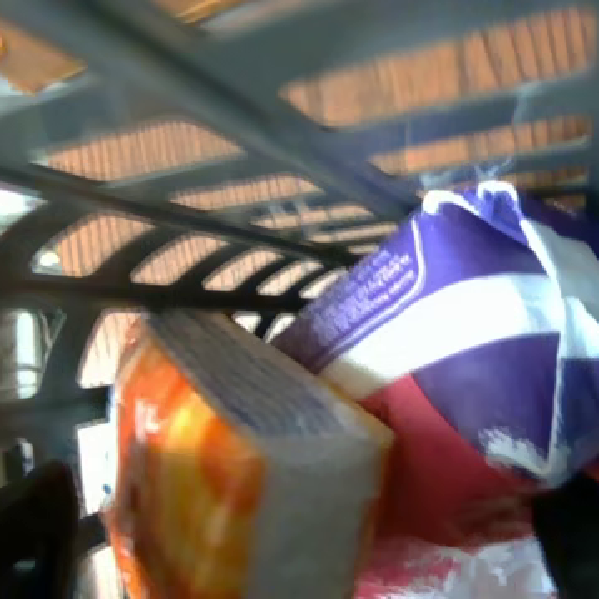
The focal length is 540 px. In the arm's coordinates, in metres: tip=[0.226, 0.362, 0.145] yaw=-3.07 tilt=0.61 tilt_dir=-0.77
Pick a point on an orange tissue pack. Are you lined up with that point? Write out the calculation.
Orange tissue pack: at (240, 514)
Going straight down, the gripper lands at: (300, 491)
Gap right in the picture ≈ 0.006 m, after correcting for the viewing angle (in raw pixels, the point is left of the landing spot)
Gap up in the picture ≈ 0.008 m, after correcting for the viewing angle (in raw pixels, the point is below the landing spot)
Picture right, in the arm's axes = (cos(yaw), sin(yaw)) = (cos(-3.07), sin(-3.07)) = (-0.997, -0.072)
Picture up, in the arm's axes = (-sin(yaw), cos(yaw)) = (0.072, -0.997)
Move = gap right * picture right + gap up * picture up = 0.006 * (-0.997, -0.072) + 0.008 * (0.072, -0.997) = (-0.005, -0.008) m
New position = tip + move = (0.226, 0.362) + (-0.005, -0.008) = (0.221, 0.354) m
Length of the move = sqrt((-0.005)^2 + (-0.008)^2) = 0.009 m
Lined up (within 0.02 m)? 0.009 < 0.02, so yes
